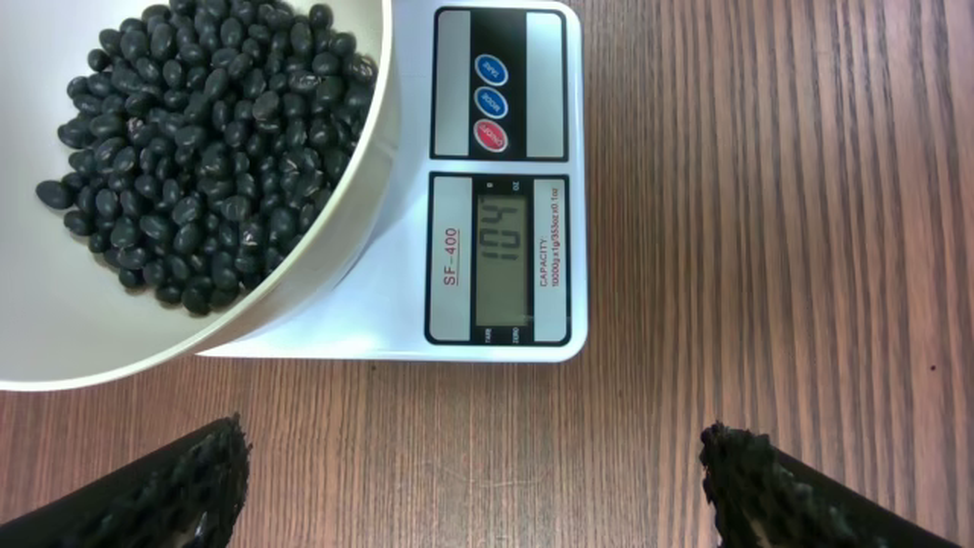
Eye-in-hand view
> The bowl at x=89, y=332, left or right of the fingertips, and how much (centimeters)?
It comes to 12.8 centimeters to the left.
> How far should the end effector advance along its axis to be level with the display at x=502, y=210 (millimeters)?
Something like 116 millimeters.
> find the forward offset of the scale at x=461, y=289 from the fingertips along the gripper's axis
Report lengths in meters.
0.099 meters forward.
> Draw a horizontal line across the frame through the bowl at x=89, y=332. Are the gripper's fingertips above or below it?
In the frame, the gripper's fingertips are below the bowl at x=89, y=332.
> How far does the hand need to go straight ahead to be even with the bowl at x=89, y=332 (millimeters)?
63 millimeters forward.
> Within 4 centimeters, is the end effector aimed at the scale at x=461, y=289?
Yes.
